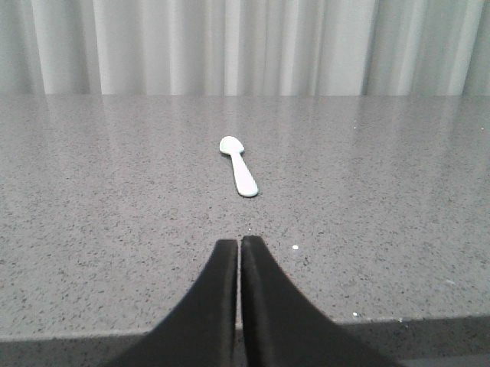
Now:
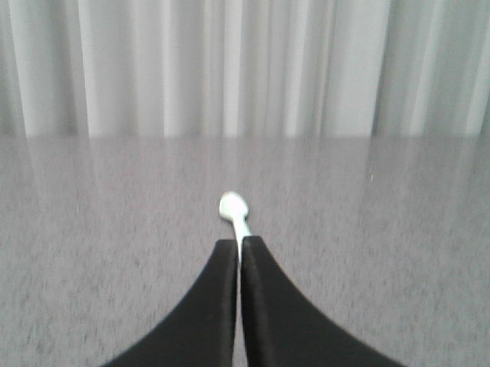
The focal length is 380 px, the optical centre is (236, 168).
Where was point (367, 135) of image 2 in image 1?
[357, 95]
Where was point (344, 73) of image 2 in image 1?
[337, 35]
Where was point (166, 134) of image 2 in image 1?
[172, 93]
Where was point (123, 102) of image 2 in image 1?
[132, 63]
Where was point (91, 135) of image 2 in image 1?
[104, 93]
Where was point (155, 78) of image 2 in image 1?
[161, 40]
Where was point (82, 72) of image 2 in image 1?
[94, 34]
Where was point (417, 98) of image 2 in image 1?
[406, 58]
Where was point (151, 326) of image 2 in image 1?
[164, 220]
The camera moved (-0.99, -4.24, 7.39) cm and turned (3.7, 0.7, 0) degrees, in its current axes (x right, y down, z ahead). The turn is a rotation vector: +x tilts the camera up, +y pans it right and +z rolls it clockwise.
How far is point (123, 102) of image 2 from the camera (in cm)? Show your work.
Match in image 1: (132, 63)
Lens distortion: small
With the camera's turn undone = (132, 63) rotated by (-3.7, -0.7, 0) degrees = (129, 89)
Parallax in y = 89 - 102 = -13 px
Pixels from centre = 89 - 168 = -79 px
Depth = (focal length * move down - pixels from centre * move ahead) / parallax = (380 * (-4.24) - (-79) * 7.39) / (-13) = (-1611.2 - (-583.81)) / (-13) = -1027.39 / (-13) = 79.0 cm
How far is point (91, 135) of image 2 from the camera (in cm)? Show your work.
Match in image 1: (104, 93)
Lens distortion: small
With the camera's turn undone = (104, 93) rotated by (-3.7, -0.7, 0) degrees = (100, 118)
Parallax in y = 118 - 135 = -17 px
Pixels from centre = 118 - 168 = -50 px
Depth = (focal length * move down - pixels from centre * move ahead) / parallax = (380 * (-4.24) - (-50) * 7.39) / (-17) = (-1611.2 - (-369.5)) / (-17) = -1241.7 / (-17) = 73.0 cm
